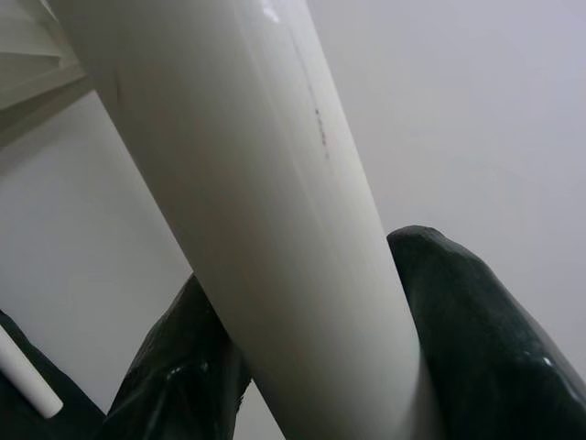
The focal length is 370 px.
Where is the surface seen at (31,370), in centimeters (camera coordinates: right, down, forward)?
(-33.7, 20.6, 48.2)

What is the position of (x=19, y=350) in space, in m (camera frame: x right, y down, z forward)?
(-0.360, 0.184, 0.493)

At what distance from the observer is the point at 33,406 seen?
0.470 metres

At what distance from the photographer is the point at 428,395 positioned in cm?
6.4

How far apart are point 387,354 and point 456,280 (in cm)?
1.8

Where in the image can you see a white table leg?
(246, 183)

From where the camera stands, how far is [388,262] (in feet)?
0.211

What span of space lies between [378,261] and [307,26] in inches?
1.63

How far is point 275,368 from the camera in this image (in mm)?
61

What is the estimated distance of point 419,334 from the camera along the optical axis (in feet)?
0.223

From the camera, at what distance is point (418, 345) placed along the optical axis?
66mm

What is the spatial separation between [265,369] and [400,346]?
23 millimetres

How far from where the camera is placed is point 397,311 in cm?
6.3

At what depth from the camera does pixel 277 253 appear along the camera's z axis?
5.5 cm
